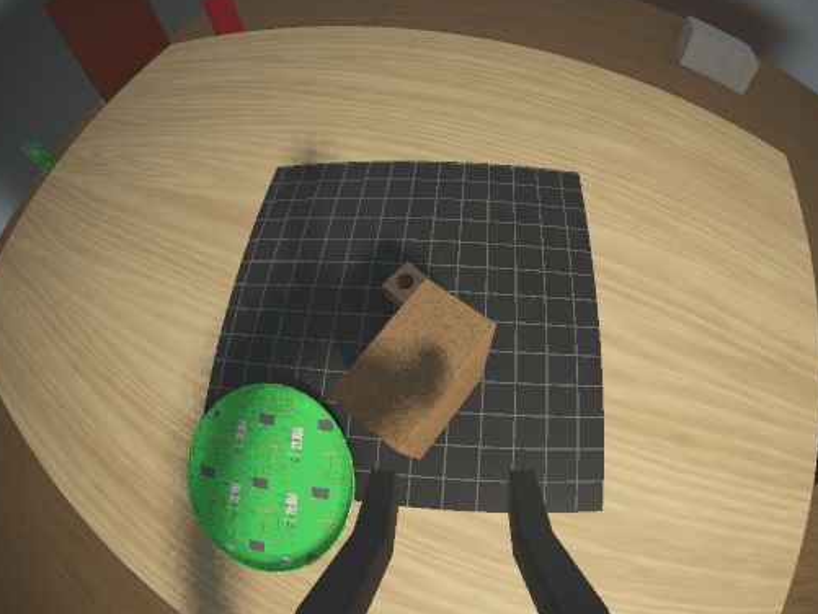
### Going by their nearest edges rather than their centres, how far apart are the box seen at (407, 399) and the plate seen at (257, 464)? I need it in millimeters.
around 30 millimetres

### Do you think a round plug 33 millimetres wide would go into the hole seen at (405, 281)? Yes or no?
no

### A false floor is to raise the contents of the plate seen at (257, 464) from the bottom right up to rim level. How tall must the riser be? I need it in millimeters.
around 15 millimetres

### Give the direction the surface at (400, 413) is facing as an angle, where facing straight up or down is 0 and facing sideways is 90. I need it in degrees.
around 0°

